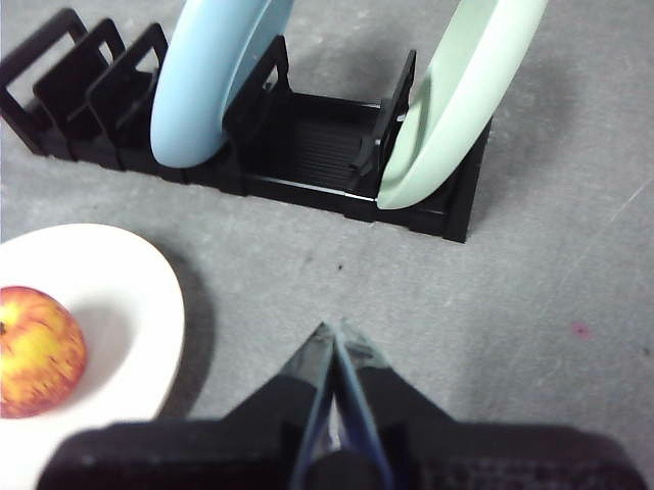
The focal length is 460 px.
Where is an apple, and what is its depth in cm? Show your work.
Pixel: (42, 339)
Edge pixels: (43, 293), (43, 411)
Apparent size = 411 − 293 = 118 px
True size ≈ 6.7 cm
Distance = focal length × true size ÷ apparent size = 460 × 6.7 ÷ 118 = 26.1 cm
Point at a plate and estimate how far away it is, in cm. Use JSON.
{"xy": [109, 278], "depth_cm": 33.1}
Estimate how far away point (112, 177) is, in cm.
41.2
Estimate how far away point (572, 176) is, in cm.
36.1
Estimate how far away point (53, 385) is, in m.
0.26
